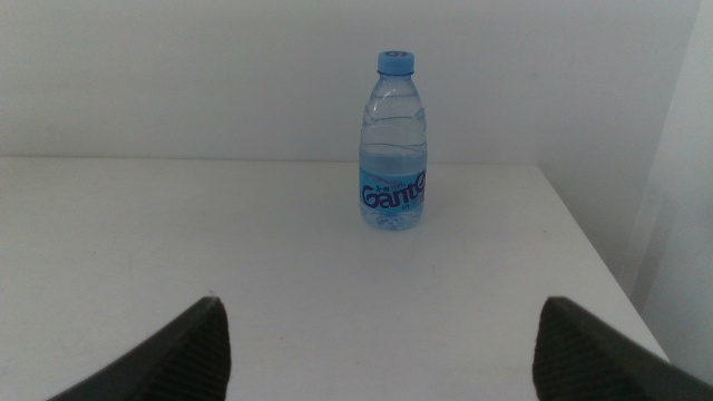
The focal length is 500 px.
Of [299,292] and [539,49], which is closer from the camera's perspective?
[299,292]

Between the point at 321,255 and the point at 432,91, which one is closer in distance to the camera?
the point at 321,255

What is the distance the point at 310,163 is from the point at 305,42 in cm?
14.9

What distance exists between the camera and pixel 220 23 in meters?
0.57

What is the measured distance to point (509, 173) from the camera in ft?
2.06

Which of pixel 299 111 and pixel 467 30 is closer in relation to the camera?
pixel 467 30

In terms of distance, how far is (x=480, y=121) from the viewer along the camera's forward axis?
0.62 meters

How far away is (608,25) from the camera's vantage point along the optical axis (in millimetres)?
566

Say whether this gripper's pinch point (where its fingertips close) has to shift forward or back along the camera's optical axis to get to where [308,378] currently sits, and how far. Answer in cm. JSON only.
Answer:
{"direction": "forward", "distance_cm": 20.9}

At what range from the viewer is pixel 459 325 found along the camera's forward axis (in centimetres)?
37.6

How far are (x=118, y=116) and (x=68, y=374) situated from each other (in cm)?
38.4

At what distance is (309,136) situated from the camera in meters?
0.63

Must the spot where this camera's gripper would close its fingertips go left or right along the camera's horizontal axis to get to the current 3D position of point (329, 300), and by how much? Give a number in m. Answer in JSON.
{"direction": "left", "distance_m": 0.023}

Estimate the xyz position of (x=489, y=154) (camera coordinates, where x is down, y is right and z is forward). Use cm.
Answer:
(-6.2, 17.9, 64.3)

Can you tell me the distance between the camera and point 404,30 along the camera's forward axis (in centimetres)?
57.2

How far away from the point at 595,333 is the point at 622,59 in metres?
0.59

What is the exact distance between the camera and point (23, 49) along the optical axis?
1.925 ft

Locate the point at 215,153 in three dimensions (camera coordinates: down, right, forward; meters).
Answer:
(-0.064, -0.172, 0.647)

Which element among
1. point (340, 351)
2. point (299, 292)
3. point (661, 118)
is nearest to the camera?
point (340, 351)

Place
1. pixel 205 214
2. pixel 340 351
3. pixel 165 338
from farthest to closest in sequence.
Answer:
1. pixel 205 214
2. pixel 340 351
3. pixel 165 338

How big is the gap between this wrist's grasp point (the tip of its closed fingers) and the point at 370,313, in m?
0.27

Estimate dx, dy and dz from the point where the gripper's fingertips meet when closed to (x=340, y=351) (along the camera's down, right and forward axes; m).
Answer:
(0.071, -0.014, 0.231)

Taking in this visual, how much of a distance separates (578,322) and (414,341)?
0.27 meters

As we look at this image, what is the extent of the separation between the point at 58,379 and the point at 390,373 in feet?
0.70

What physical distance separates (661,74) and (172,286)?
0.58 m

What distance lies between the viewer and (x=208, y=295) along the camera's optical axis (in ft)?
1.32

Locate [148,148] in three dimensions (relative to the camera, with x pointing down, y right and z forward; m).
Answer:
(-0.069, -0.256, 0.646)
